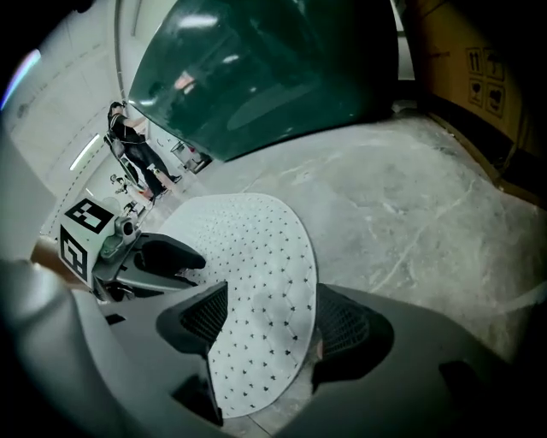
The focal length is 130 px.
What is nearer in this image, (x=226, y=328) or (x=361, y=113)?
(x=226, y=328)

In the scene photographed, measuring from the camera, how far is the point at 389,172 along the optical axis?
13.8 cm

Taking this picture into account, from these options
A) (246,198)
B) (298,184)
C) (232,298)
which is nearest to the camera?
(232,298)

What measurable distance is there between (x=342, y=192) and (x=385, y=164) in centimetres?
9.0

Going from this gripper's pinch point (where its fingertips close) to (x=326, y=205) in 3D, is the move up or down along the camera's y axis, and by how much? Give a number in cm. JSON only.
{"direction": "up", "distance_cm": 7.0}

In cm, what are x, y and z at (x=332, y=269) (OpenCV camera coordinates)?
(5.4, 4.6, 10.6)

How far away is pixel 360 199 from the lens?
137mm

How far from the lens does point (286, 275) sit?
0.398ft

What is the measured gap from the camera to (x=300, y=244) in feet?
0.449

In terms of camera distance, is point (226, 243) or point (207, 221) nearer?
point (226, 243)

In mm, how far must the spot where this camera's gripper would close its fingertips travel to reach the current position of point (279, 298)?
25

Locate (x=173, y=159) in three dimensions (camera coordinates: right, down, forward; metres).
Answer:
(-1.223, -0.739, 1.286)

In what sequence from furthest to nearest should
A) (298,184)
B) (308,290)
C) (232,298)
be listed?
(298,184), (232,298), (308,290)

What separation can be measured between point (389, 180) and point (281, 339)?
21.4 centimetres

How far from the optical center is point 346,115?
0.823 ft

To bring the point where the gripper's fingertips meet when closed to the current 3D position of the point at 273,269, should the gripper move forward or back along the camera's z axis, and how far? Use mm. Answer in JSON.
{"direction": "forward", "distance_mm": 27}

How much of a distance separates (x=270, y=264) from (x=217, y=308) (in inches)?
2.93

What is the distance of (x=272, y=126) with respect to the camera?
1.137 feet

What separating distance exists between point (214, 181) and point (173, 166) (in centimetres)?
162.1

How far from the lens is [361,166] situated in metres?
0.170

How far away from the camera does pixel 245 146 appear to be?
454mm

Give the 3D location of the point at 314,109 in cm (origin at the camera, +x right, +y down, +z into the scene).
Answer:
(11.0, -28.4, 26.7)

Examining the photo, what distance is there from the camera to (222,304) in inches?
3.17

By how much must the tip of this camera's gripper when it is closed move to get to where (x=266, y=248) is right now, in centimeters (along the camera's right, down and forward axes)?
(-0.1, -1.7, 4.9)

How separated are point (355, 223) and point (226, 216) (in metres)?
0.220

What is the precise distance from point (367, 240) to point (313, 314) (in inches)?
3.36

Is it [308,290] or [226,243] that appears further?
[226,243]
